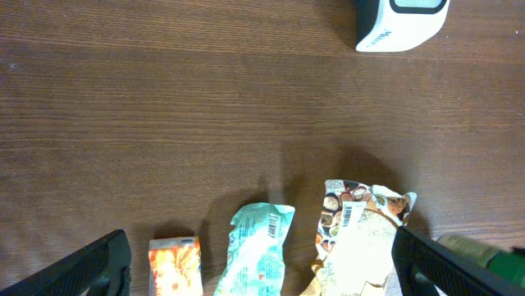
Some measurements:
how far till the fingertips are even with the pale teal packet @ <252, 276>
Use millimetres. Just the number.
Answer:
126
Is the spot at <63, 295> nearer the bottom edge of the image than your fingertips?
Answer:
yes
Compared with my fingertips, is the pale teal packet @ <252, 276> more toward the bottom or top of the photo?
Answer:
bottom
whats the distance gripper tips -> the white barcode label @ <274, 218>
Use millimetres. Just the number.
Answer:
200
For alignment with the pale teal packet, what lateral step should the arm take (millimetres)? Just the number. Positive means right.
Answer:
-12
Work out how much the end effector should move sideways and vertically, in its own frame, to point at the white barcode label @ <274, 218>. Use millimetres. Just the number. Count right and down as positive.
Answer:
+12, +124
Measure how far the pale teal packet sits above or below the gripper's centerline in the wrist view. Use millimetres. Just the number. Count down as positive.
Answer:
+178
